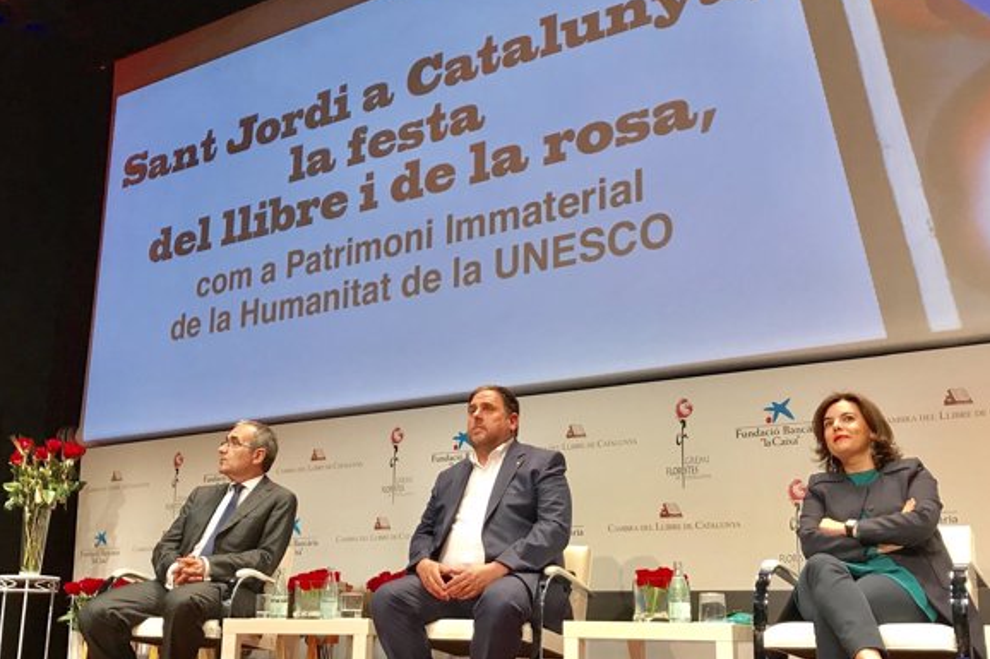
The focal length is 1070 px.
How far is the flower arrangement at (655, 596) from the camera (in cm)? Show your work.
Edges: (653, 567), (653, 620)
Physical size: about 15.2 cm
Size in pixels = 620 - 567 = 53 px
Distance from the camera = focal length * physical size / size in pixels = 1070 * 15.2 / 53 = 306.9 cm
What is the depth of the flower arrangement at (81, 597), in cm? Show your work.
Edges: (104, 578), (68, 626)
Physical size: about 24.8 cm
Size in pixels = sqrt((104 - 68)^2 + (626 - 578)^2) = 60 px
Distance from the camera = focal length * physical size / size in pixels = 1070 * 24.8 / 60 = 442.3 cm
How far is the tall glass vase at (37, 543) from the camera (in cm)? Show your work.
Edges: (39, 505), (27, 574)
Physical size: about 36.4 cm
Size in pixels = sqrt((39 - 27)^2 + (574 - 505)^2) = 70 px
Distance from the camera = focal length * physical size / size in pixels = 1070 * 36.4 / 70 = 556.4 cm
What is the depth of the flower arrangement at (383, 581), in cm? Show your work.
Edges: (367, 590), (405, 569)
Physical size: about 16.8 cm
Size in pixels = sqrt((405 - 367)^2 + (590 - 569)^2) = 43 px
Distance from the camera = focal length * physical size / size in pixels = 1070 * 16.8 / 43 = 418.0 cm
